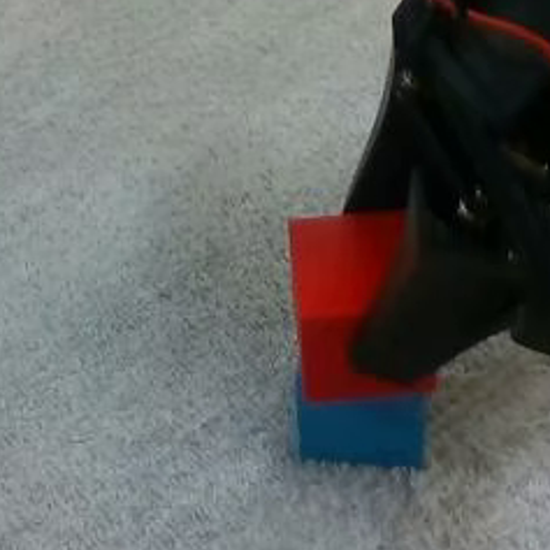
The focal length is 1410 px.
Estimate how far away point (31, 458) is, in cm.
41.6
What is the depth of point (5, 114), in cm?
51.6
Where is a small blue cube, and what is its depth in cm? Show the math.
Position in the image: (374, 430)
Edges: (298, 418), (425, 432)
Size in pixels = √((425 − 298)² + (432 − 418)²) = 128 px
Real size ≈ 3.4 cm
Distance = focal length × real size ÷ size in pixels = 1410 × 3.4 ÷ 128 = 37.5 cm
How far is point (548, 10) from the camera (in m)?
0.292
